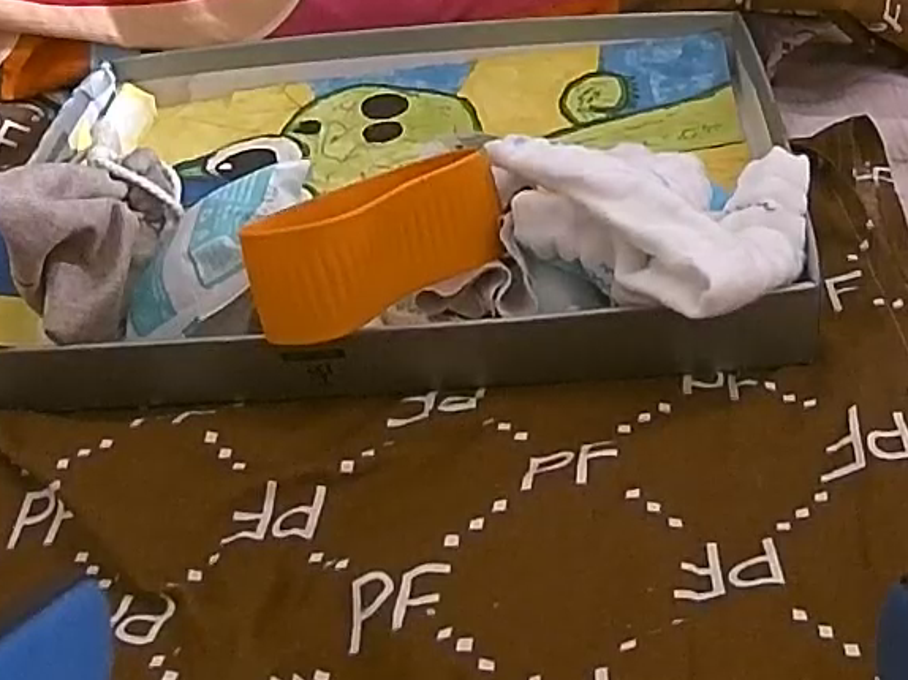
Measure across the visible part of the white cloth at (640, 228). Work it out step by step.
Physical size ≈ 10.7 cm
Edge pixels: (508, 222), (805, 236)
Size in pixels = √((805 − 508)² + (236 − 222)²) = 297 px
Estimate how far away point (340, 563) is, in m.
0.352
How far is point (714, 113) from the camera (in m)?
0.566
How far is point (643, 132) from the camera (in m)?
0.562
